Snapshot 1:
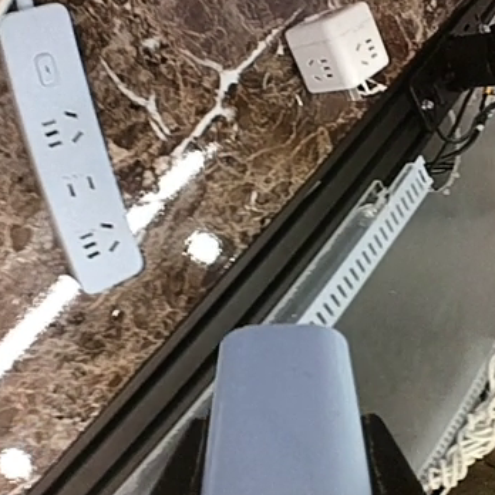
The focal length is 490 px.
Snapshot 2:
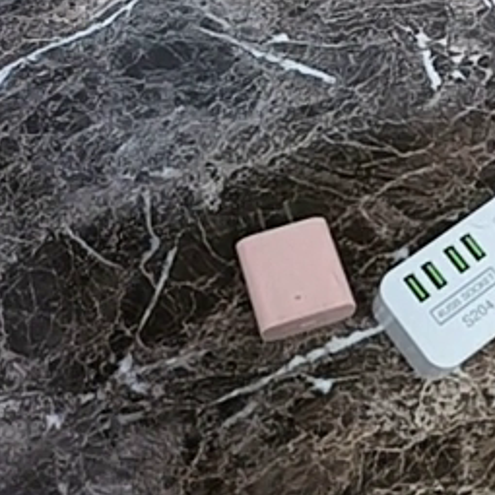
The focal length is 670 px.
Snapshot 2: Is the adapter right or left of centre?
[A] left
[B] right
[B]
